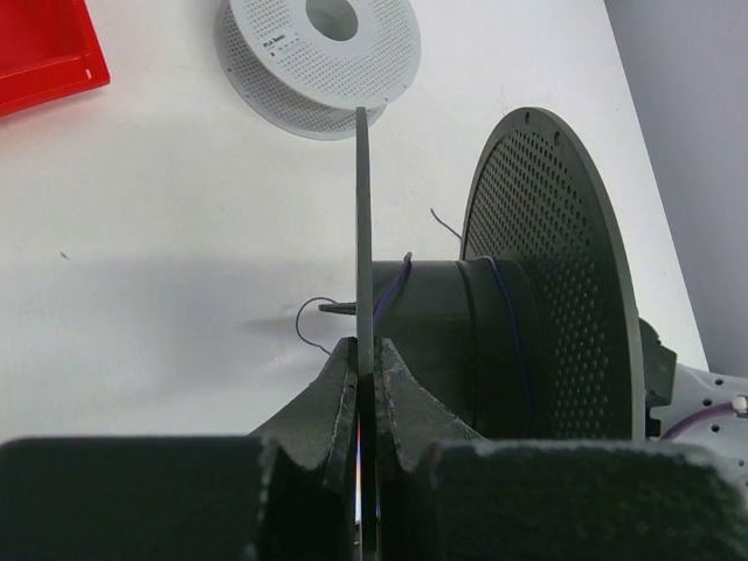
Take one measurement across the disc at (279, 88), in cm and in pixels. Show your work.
True size ≈ 15.8 cm
Opposite edges: (215, 33), (337, 139)
Size in pixels = √((337 - 215)² + (139 - 33)²) = 162 px
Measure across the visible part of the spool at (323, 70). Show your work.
True size ≈ 19.2 cm
Opposite edges: (224, 70), (416, 70)
Size in pixels = 416 - 224 = 192 px
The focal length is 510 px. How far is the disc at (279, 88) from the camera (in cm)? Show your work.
Depth = focal length · true size / size in pixels = 510 · 15.8 / 162 = 49.7 cm
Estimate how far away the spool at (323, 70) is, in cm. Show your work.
Depth = focal length · true size / size in pixels = 510 · 19.2 / 192 = 51.0 cm
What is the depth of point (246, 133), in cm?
49.3
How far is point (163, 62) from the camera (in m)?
0.469
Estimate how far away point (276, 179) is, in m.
0.498
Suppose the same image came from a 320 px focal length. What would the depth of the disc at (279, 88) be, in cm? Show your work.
Depth = focal length · true size / size in pixels = 320 · 15.8 / 162 = 31.2 cm
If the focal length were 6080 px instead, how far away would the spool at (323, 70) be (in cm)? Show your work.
Depth = focal length · true size / size in pixels = 6080 · 19.2 / 192 = 608.0 cm
